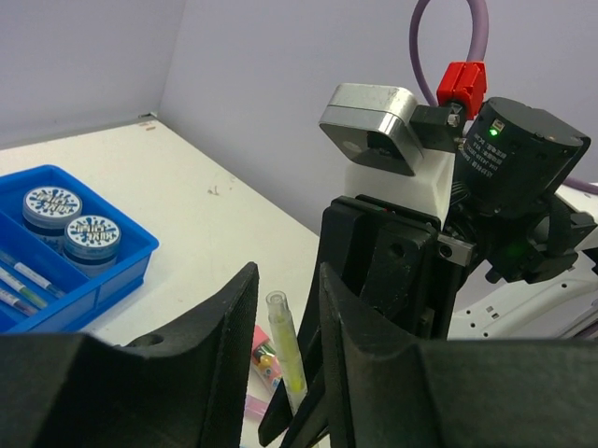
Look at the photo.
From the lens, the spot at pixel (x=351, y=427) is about 6.4 centimetres away.
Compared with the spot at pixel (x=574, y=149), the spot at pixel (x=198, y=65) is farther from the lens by 63.2 centimetres.
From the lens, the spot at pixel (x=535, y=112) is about 21.6 centimetres away.
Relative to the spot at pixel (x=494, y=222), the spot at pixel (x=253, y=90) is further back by 54.7 centimetres.
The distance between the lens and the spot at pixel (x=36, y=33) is 56.2 centimetres.
